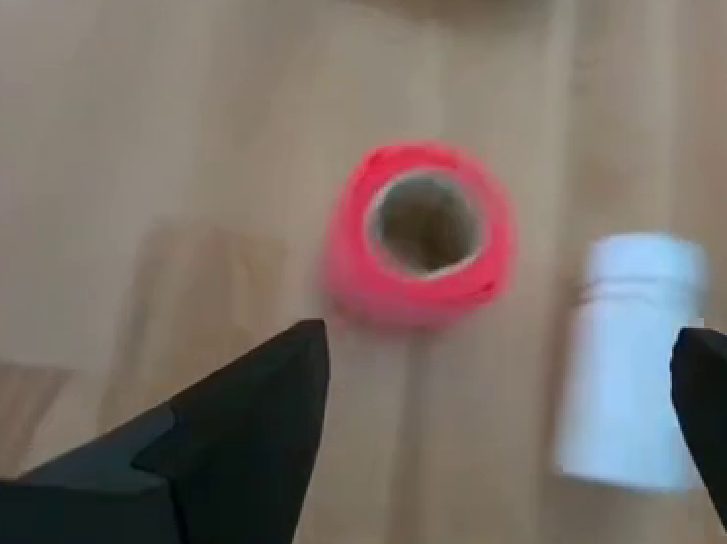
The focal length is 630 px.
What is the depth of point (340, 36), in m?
0.232
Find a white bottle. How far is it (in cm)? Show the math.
Pixel: (622, 449)
Edge pixels: (623, 485), (638, 234)
Apparent size = sqrt((638 - 623)^2 + (485 - 234)^2) = 251 px
Real size: about 7.5 cm
Distance from the camera = focal length * real size / apparent size = 630 * 7.5 / 251 = 18.8 cm
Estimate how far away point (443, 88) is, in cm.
23.6
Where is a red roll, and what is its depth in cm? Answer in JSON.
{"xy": [420, 252], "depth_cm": 19.5}
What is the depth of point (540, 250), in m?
0.227
